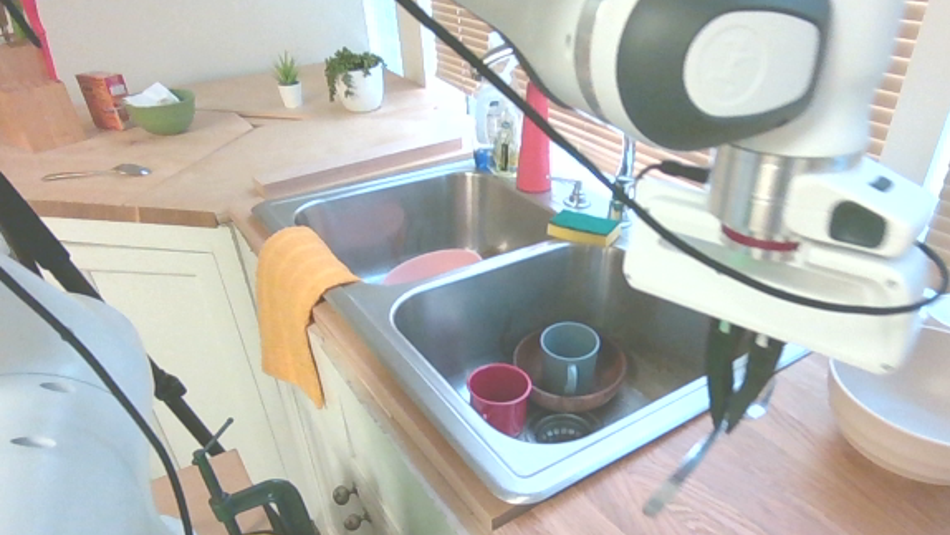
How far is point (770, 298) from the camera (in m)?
0.433
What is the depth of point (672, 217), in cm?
46.2
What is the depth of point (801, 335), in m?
0.428
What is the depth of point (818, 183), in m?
0.370
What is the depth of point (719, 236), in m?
0.442
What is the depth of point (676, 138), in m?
0.327
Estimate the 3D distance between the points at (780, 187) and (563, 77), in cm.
14.0
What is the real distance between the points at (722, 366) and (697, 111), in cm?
22.7
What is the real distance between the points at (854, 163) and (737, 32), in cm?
13.4
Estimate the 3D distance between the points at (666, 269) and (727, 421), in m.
0.129
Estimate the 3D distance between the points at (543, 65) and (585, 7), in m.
0.056
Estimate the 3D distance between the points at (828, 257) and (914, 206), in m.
0.053
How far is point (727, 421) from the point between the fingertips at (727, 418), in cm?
1.4
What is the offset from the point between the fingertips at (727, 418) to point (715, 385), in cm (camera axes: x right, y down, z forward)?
-1.5, -2.7, -1.9
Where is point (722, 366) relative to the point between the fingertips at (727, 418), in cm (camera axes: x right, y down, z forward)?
-1.3, -4.2, -3.0
